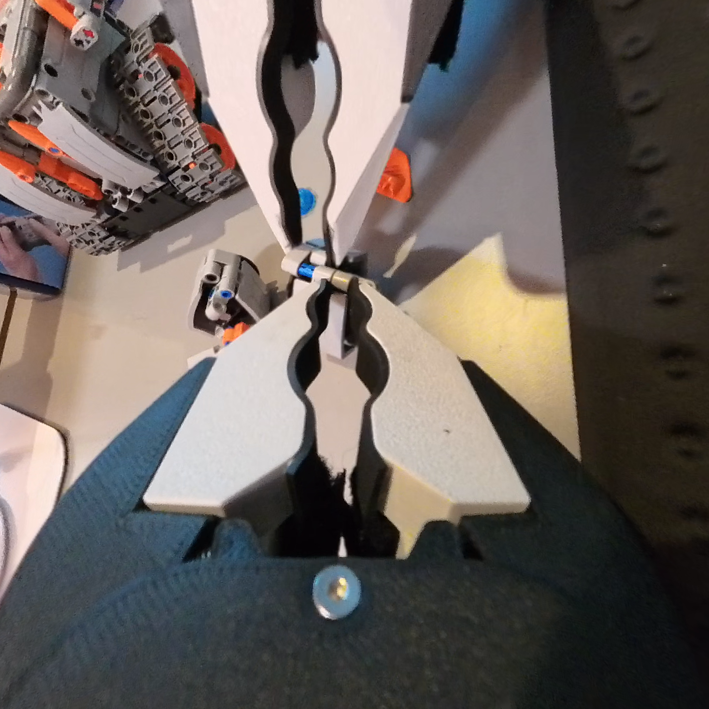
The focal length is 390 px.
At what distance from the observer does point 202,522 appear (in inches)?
2.46

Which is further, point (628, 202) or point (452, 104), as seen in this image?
point (452, 104)

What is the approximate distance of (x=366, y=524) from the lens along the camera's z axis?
17.4 centimetres

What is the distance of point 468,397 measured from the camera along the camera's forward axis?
0.09 m

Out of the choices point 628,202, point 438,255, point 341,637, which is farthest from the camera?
point 438,255

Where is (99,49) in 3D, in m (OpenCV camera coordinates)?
(-0.137, -0.165, 0.191)

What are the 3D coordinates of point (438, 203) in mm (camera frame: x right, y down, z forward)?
(39, -71, 177)

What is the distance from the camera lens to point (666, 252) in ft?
0.39

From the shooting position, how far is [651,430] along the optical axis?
0.12 metres

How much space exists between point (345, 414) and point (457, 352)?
2.36 inches

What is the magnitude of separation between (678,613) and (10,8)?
35.9cm

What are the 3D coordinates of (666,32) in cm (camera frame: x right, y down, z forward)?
(10.3, -10.7, 12.4)

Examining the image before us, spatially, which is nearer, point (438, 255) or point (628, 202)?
point (628, 202)

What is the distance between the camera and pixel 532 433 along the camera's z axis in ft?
0.26

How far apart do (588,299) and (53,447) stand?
0.37 metres

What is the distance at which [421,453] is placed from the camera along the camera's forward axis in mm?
74

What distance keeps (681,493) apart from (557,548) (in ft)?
0.26

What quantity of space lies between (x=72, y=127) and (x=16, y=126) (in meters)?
0.03

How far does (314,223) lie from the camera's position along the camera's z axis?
0.21 meters

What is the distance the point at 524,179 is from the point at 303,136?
135mm

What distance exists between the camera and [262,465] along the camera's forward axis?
0.07m

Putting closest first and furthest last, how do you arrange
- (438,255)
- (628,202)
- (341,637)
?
(341,637)
(628,202)
(438,255)
